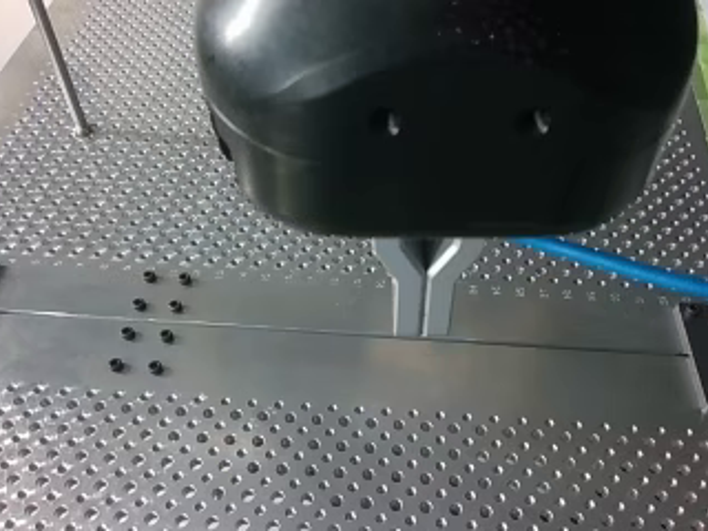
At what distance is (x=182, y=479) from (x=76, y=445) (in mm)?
82

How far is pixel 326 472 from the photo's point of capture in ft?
1.52

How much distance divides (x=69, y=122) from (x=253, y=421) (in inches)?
16.61

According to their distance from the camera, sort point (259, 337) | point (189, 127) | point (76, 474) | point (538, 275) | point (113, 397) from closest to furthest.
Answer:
point (76, 474)
point (113, 397)
point (259, 337)
point (538, 275)
point (189, 127)

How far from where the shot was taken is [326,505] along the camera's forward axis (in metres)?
0.45

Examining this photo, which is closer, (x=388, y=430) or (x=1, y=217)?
(x=388, y=430)

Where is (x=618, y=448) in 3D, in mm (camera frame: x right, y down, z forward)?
(189, 131, 474)

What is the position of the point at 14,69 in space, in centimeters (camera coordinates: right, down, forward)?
(-38.9, -22.4, 79.3)

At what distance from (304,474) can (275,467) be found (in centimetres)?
2.1

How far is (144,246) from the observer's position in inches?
23.88

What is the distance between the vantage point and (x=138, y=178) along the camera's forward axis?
668 millimetres

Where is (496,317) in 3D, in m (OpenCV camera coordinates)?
(0.118, 0.043, 0.553)

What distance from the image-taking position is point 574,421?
0.49m

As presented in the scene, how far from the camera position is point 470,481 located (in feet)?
1.50

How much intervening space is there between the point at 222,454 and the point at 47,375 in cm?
15.5

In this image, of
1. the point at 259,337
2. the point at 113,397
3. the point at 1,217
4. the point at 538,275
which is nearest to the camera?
the point at 113,397

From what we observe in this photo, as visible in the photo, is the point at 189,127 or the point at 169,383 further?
the point at 189,127

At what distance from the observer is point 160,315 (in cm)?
55.5

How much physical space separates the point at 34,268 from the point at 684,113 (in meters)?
0.68

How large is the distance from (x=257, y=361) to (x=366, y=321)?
9.4 cm

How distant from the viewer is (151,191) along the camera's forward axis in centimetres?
65.6

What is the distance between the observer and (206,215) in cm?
63.3
